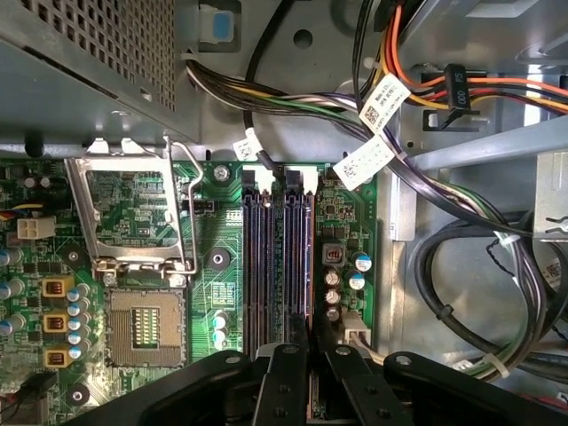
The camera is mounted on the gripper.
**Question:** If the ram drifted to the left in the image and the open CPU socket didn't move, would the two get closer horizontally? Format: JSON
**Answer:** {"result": "yes"}

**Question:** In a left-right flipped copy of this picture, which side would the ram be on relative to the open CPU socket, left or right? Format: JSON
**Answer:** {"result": "left"}

